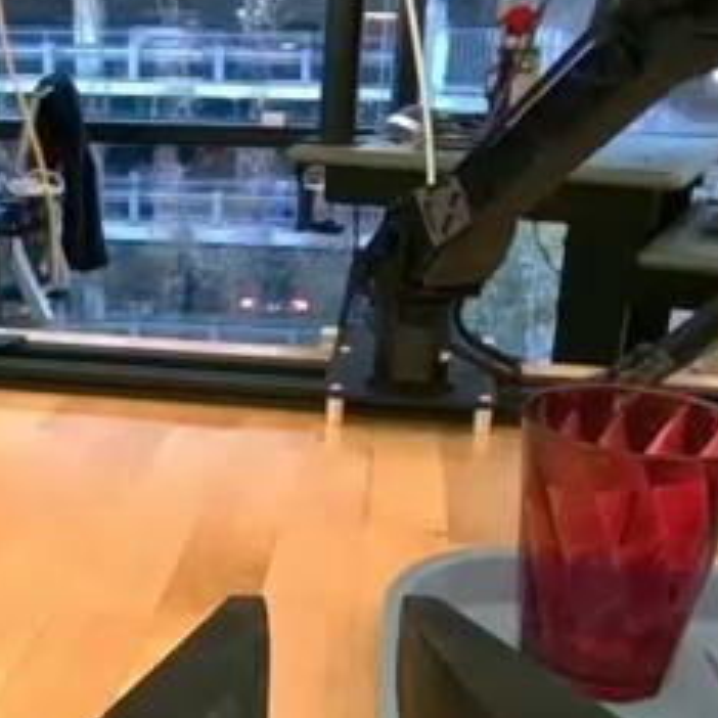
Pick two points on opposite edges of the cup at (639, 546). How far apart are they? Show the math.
Real size ≈ 7.3 cm
Opposite edges: (524, 508), (707, 569)
Size in pixels = √((707 - 524)² + (569 - 508)²) = 193 px
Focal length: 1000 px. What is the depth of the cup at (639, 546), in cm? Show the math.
Depth = focal length × real size / size in pixels = 1000 × 7.3 / 193 = 37.8 cm
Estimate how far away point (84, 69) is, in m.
3.36
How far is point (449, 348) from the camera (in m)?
0.74
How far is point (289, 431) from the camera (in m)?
0.70
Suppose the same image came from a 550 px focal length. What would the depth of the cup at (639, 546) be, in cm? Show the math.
Depth = focal length × real size / size in pixels = 550 × 7.3 / 193 = 20.8 cm
